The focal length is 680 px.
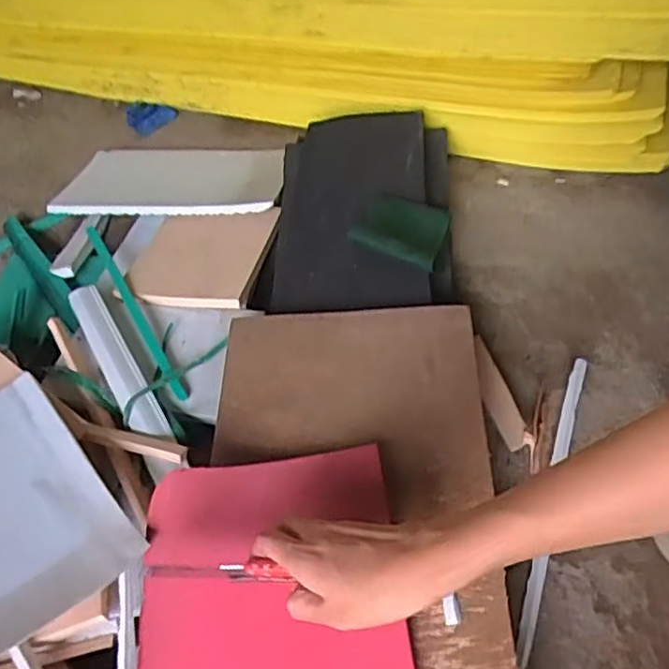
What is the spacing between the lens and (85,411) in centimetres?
61.4

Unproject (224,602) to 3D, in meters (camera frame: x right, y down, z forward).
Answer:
(-0.075, 0.183, 0.460)

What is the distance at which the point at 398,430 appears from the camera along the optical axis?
0.56 meters

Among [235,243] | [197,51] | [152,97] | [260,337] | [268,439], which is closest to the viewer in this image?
[268,439]

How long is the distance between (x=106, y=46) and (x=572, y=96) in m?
0.63

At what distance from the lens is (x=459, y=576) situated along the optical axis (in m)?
0.36

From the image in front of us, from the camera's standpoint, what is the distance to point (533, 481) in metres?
0.36

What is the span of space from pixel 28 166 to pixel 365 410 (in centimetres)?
67.5

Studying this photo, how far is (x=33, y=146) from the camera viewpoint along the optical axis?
100.4 centimetres

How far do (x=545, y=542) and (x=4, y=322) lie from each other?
62.7cm

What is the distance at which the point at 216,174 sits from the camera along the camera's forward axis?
873mm

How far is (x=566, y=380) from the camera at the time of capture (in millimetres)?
661

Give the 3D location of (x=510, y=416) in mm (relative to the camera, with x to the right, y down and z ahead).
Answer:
(160, 75, 613)

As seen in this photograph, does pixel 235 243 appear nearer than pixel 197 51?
Yes

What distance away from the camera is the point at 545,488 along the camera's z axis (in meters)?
0.36

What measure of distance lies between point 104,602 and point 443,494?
265 millimetres

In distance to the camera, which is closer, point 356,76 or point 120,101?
point 356,76

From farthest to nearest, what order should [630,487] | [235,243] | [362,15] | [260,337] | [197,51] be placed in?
[197,51] → [362,15] → [235,243] → [260,337] → [630,487]

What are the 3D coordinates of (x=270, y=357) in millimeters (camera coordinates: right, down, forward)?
(-58, 21, 616)

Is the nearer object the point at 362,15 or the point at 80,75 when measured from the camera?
the point at 362,15

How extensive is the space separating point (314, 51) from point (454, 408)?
1.739 feet

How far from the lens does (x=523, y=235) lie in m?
0.79

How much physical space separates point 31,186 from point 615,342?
0.77 metres
